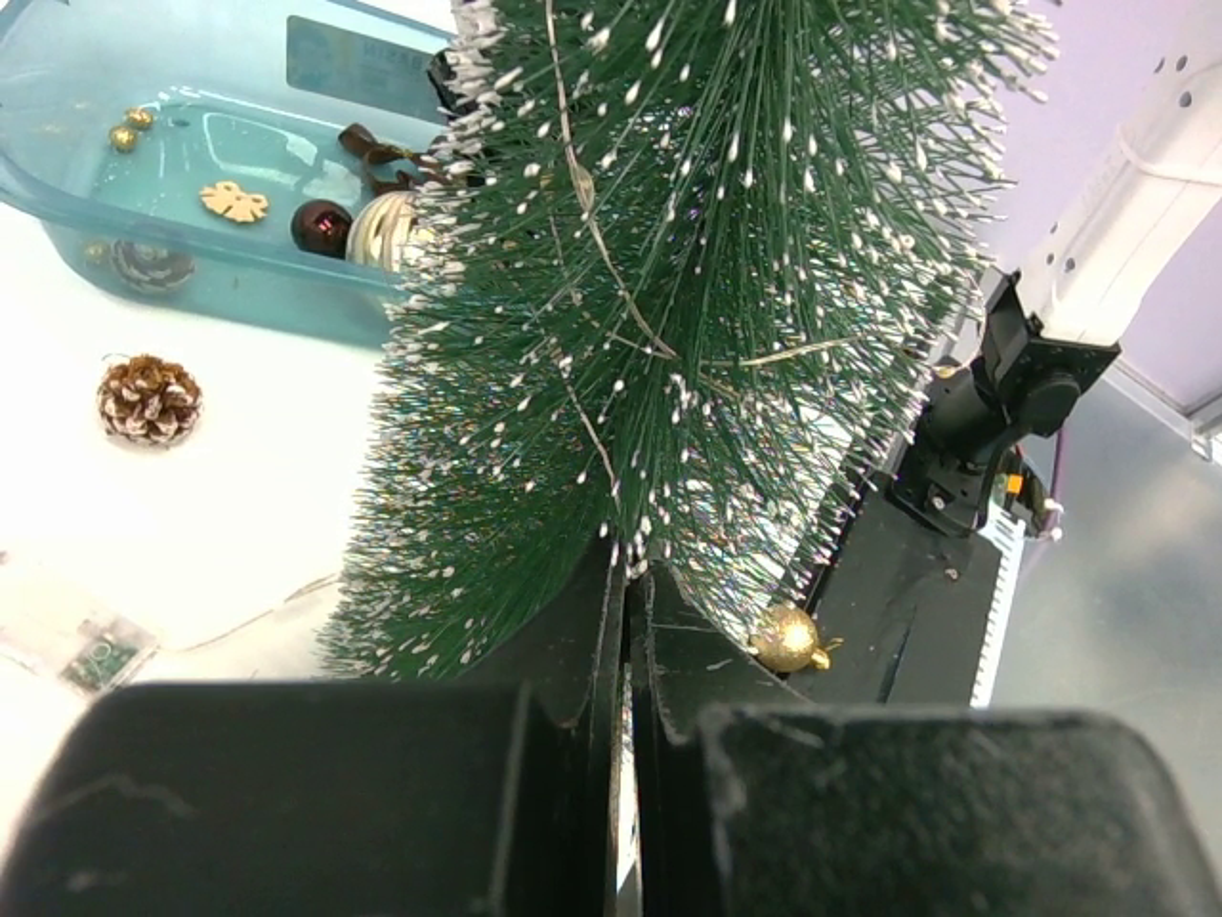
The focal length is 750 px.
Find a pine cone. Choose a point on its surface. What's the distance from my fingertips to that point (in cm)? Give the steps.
Where the fingertips would meet: at (626, 556), depth ~ 14.9 cm
Pine cone: at (149, 400), depth ~ 35.0 cm
Ahead = object depth - fingertip depth = 35.0 - 14.9 = 20.1 cm
Right of the fingertips ~ -22.4 cm
Down from the fingertips ~ -4.8 cm
Distance = sqrt(ahead**2 + right**2 + down**2) = sqrt(20.1**2 + (-22.4)**2 + (-4.8)**2) = 30.5 cm
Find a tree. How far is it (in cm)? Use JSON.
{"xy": [694, 268], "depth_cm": 12.2}
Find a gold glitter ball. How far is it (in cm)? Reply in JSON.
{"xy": [121, 134], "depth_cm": 45.3}
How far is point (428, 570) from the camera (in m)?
0.166
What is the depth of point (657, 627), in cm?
9.5
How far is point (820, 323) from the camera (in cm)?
12.9
